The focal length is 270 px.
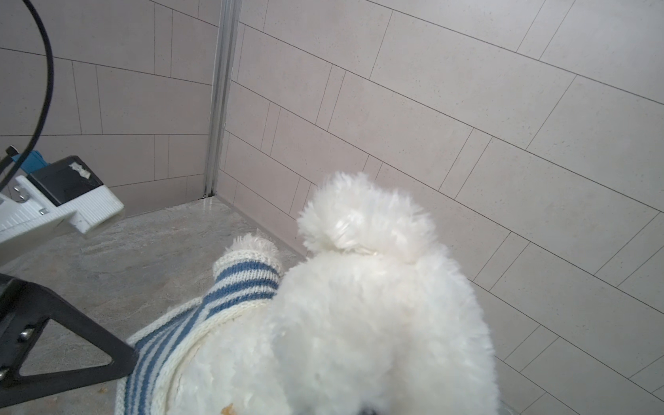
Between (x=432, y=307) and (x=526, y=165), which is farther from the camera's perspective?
(x=526, y=165)

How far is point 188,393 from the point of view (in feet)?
0.364

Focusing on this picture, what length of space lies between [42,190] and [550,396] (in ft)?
2.826

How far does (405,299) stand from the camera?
0.266 feet

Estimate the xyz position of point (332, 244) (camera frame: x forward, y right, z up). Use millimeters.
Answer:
(94, 0, -13)

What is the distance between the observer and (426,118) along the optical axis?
56.8cm

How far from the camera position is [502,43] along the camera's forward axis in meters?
0.488

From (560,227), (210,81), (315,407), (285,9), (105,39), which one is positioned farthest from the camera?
(210,81)

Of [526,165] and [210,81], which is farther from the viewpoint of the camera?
[210,81]

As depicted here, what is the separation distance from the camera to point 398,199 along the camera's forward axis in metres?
0.100

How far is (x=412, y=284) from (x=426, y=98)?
0.553 meters

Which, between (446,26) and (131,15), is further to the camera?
(131,15)

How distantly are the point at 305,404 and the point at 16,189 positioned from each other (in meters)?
0.222

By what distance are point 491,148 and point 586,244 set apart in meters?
0.231

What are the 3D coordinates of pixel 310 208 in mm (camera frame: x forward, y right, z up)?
(105, -9, -1)

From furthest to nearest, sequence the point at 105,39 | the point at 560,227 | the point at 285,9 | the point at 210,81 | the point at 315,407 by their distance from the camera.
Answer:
1. the point at 210,81
2. the point at 285,9
3. the point at 105,39
4. the point at 560,227
5. the point at 315,407

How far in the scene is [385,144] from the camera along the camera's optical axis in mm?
618

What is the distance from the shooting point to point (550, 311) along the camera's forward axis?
523 mm

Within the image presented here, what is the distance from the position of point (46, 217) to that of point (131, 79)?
0.581m

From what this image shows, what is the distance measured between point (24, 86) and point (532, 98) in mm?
884

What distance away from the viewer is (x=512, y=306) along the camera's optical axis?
0.556 metres

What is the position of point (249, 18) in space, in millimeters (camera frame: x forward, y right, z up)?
(718, -210, 441)

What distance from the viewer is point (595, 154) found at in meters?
0.455
